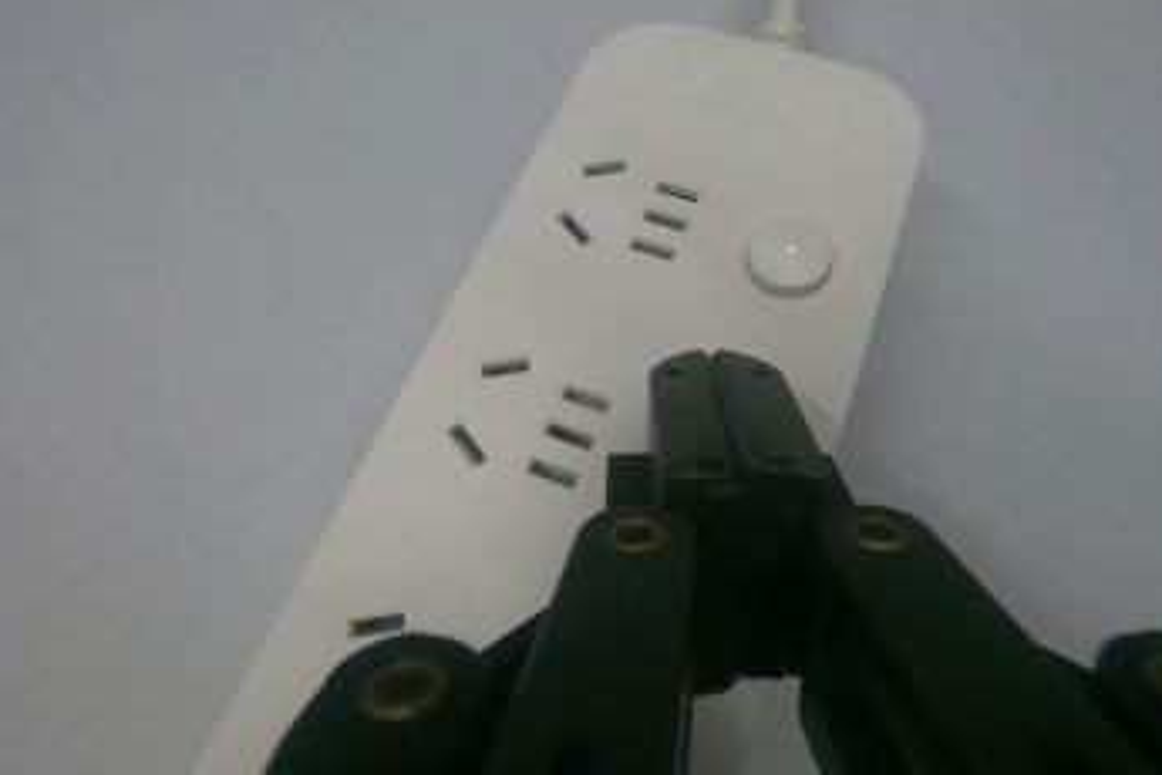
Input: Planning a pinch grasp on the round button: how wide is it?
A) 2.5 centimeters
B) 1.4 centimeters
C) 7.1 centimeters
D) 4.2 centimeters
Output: B) 1.4 centimeters
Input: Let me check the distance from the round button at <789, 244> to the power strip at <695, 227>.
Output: 1.6 centimeters
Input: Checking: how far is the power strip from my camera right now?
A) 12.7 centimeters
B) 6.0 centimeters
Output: A) 12.7 centimeters
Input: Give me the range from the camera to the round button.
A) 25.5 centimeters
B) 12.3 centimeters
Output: B) 12.3 centimeters
